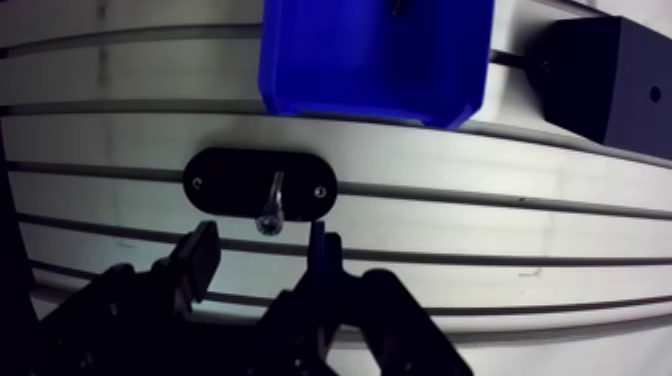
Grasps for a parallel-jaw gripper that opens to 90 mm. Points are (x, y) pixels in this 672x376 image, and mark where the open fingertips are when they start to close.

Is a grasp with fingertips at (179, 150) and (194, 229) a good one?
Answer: No

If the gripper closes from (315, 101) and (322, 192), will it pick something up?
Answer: No

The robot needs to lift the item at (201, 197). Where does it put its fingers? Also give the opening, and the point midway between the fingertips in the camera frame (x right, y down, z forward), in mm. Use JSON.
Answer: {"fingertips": [[211, 140], [317, 239]], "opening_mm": 90, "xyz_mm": [-40, -4, 230]}

